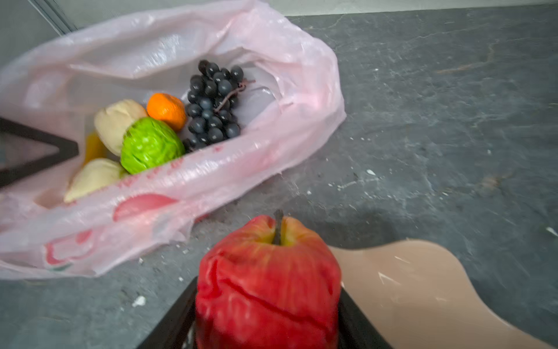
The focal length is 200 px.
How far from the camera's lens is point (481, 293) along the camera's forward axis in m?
0.170

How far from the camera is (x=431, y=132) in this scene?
247 millimetres

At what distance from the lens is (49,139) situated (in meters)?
0.208

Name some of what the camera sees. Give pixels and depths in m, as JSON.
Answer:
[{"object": "apple", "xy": [269, 272], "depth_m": 0.066}, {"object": "bag", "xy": [272, 60], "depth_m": 0.206}]

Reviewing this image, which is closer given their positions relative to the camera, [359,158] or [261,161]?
[261,161]

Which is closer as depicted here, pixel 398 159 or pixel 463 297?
pixel 463 297

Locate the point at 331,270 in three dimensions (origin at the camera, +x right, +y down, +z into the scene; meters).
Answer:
(0.024, 0.034, 0.073)

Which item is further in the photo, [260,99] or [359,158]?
[260,99]

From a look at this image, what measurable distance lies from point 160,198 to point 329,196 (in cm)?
17.3

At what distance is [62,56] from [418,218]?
39.0 centimetres

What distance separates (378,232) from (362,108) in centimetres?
16.5

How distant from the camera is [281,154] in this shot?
17.9cm

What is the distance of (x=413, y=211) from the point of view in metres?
0.207

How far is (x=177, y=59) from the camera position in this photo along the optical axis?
237mm

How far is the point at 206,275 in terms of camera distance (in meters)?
0.070

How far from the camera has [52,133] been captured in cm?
21.7

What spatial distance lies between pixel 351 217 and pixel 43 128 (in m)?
0.348

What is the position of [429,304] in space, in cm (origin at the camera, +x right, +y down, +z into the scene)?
(11.9, 8.8, 14.2)
